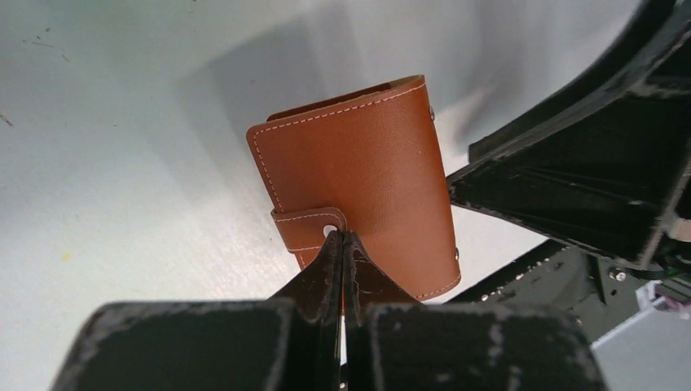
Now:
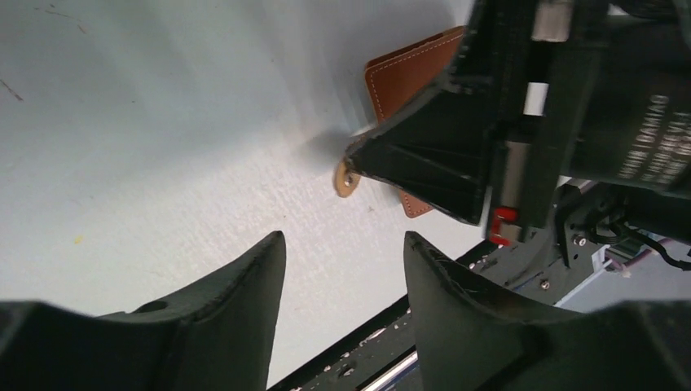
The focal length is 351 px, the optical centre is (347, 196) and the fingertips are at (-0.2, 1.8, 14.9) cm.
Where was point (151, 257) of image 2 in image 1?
[135, 275]
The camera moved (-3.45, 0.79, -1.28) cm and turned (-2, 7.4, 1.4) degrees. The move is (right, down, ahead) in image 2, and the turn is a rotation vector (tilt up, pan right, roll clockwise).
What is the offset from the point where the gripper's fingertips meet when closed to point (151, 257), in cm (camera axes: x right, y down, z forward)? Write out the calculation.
Same point in image 1: (135, 275)
Lens distortion: small
Corrected for the turn = (135, 275) rotated by (2, -7.4, -1.4) degrees = (72, 275)
Disparity in x = 72 − 151 = -79 px
Pixels from centre = 72 − 347 = -275 px
Depth = (focal length × move right − pixels from centre × move ahead) / disparity = (351 × (-3.45) − (-275) × (-1.28)) / (-79) = (-1210.95 − 352) / (-79) = -1562.95 / (-79) = 19.8 cm
Right of the camera = (x − centre x) × depth / focal length = (151 − 347) × 19.8 / 351 = -11.1 cm
Down from the camera = (y − centre y) × depth / focal length = (257 − 196) × 19.8 / 351 = 3.4 cm
Offset = (right, down, depth) − fingertips = (-11.1, 3.4, 19.8) − (-0.2, 1.8, 14.9) = (-10.9, 1.6, 4.9) cm
If I closed now, would that point be between the fingertips? no
